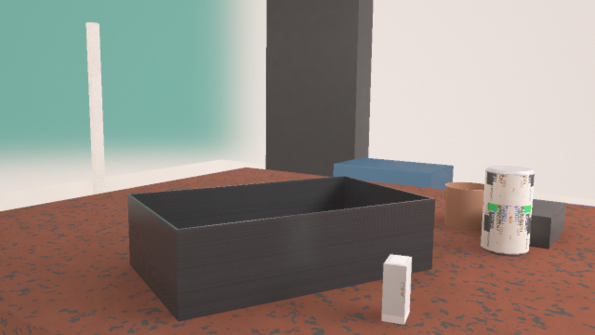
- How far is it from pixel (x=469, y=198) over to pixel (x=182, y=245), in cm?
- 54.3cm
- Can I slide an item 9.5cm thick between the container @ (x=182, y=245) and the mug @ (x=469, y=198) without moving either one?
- Yes
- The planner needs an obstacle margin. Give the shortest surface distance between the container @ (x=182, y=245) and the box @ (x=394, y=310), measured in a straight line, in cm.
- 7.7cm
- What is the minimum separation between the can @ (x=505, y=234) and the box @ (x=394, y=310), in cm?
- 26.5cm
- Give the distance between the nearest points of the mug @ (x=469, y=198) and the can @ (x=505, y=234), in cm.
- 7.7cm
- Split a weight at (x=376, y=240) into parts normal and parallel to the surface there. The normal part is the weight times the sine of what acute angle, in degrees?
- 0 deg
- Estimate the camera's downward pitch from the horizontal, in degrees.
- 8 deg
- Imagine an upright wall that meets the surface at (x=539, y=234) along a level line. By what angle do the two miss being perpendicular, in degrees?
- 90 deg
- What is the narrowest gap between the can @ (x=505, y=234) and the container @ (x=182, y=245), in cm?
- 12.3cm
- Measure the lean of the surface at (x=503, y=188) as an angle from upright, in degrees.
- 0 deg
